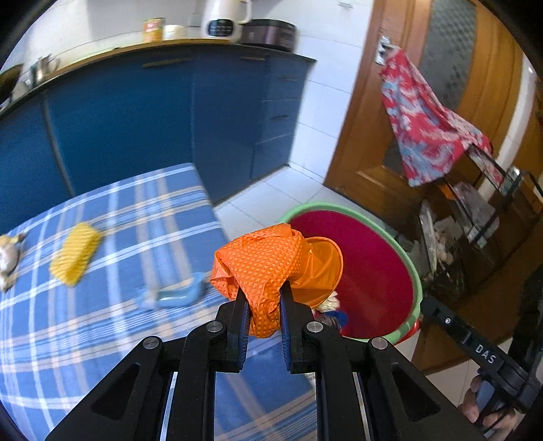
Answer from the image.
Q: Quick one: depth of the point at 229,310?
A: The point at 229,310 sits 9 centimetres from the camera.
Q: Quick one: depth of the point at 277,382?
A: The point at 277,382 sits 15 centimetres from the camera.
Q: Quick one: depth of the point at 147,214?
A: The point at 147,214 sits 26 centimetres from the camera.
Q: Quick one: depth of the point at 250,219?
A: The point at 250,219 sits 105 centimetres from the camera.
Q: Quick one: depth of the point at 117,270?
A: The point at 117,270 sits 19 centimetres from the camera.
Q: Quick one: depth of the point at 127,230?
A: The point at 127,230 sits 23 centimetres from the camera.
Q: Can you tell how far the point at 304,176 is from the camera?
A: The point at 304,176 lies at roughly 138 centimetres from the camera.
Q: how far the point at 229,310 from the point at 304,176
A: The distance of the point at 229,310 from the point at 304,176 is about 138 centimetres.
